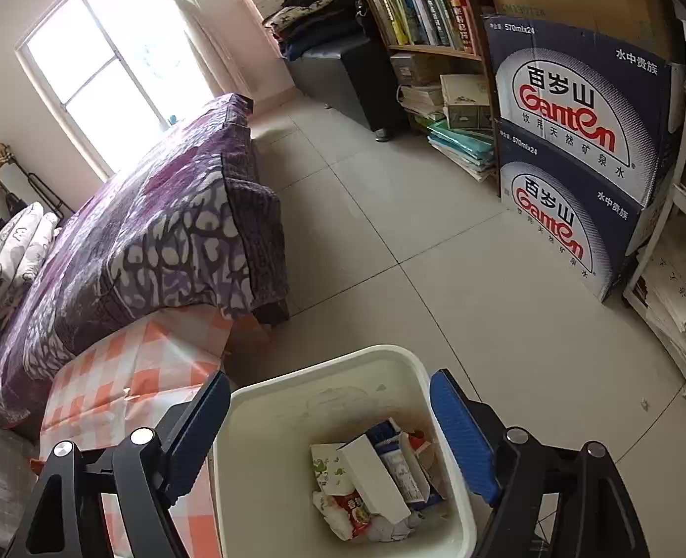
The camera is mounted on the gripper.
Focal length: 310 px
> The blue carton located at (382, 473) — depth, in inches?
Close to 13.1 inches.
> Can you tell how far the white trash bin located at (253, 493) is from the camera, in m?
Roughly 0.264 meters.
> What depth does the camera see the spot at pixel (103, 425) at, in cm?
Around 32.2 centimeters.
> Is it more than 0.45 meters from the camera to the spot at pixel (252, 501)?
No
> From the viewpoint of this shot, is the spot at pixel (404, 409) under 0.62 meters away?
Yes
